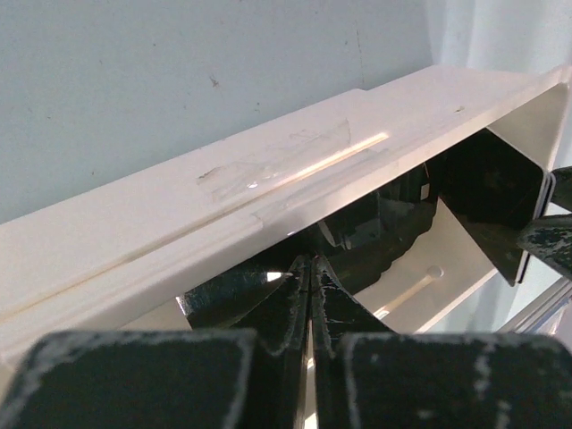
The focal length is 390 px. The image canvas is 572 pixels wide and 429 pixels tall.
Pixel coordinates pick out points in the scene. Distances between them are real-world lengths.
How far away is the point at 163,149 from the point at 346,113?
0.217ft

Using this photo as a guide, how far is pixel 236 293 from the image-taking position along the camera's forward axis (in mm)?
134

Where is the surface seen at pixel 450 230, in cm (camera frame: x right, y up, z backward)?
(8.8, -0.8, -19.8)

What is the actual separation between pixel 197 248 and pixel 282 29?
92mm

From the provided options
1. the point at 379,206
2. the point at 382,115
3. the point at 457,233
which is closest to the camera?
the point at 382,115

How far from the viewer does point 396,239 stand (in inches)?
7.11

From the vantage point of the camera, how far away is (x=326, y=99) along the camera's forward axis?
0.530ft

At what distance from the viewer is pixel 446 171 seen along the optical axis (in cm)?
18.5

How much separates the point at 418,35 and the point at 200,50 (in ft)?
0.35

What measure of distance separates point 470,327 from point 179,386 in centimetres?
41.8

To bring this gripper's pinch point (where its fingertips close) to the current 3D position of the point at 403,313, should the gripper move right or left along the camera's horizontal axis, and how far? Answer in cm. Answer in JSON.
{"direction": "right", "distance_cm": 4.3}

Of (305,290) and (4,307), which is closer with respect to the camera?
(4,307)

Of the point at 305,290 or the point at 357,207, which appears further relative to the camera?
the point at 357,207

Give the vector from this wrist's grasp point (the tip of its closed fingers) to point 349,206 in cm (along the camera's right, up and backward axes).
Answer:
(1.5, 2.2, -0.2)

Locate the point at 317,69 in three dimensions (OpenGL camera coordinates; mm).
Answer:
(13, 58, -153)

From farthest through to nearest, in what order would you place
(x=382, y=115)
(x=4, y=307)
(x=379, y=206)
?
1. (x=379, y=206)
2. (x=382, y=115)
3. (x=4, y=307)

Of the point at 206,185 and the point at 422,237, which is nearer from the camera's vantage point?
the point at 206,185

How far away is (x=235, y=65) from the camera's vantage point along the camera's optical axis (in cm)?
13.4

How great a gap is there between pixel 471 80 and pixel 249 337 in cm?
15.7

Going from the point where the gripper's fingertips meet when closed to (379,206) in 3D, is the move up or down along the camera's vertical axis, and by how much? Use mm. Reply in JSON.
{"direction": "up", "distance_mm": 23}

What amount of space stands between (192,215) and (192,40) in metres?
0.06

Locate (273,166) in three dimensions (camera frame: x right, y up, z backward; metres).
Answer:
(-0.003, 0.014, -0.114)

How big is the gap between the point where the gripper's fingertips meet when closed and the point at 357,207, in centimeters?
3.0

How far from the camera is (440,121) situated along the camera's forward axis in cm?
12.0

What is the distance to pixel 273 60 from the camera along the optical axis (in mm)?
141

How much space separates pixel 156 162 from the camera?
0.13 metres

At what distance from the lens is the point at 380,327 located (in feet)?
0.26
